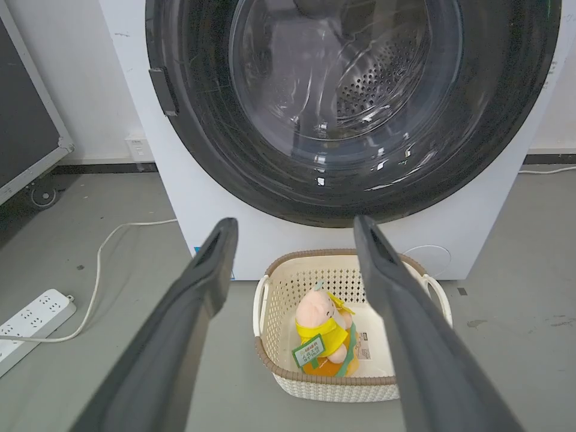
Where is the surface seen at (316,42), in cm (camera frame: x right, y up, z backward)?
(3.9, 24.5, -40.2)

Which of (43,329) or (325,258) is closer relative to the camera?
(325,258)

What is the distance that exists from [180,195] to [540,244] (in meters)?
0.906

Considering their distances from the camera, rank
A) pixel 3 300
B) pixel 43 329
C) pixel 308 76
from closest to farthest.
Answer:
1. pixel 308 76
2. pixel 43 329
3. pixel 3 300

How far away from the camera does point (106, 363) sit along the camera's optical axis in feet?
1.952

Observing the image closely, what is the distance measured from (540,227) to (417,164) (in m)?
0.655

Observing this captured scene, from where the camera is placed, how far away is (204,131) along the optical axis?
42.3cm

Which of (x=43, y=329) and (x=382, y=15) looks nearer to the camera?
(x=382, y=15)

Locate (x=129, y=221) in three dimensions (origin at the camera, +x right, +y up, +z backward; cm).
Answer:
(-52.0, -1.9, -97.3)

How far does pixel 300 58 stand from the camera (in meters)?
0.415

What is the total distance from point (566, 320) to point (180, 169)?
83.5 centimetres

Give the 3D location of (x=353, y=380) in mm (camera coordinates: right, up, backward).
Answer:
(88, -225, -396)

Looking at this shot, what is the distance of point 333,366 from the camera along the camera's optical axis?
0.490 m

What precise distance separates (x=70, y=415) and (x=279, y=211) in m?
0.525

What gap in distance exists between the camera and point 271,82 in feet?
1.413

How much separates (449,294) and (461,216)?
0.746 feet

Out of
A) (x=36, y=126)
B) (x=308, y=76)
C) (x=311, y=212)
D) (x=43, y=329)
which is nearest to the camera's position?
(x=308, y=76)

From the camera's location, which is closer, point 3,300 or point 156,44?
point 156,44

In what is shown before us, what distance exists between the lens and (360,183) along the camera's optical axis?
0.450 m

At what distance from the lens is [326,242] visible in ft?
1.932

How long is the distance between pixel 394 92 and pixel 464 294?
494mm

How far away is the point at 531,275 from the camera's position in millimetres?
669

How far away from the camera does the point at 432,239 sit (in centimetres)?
56.4
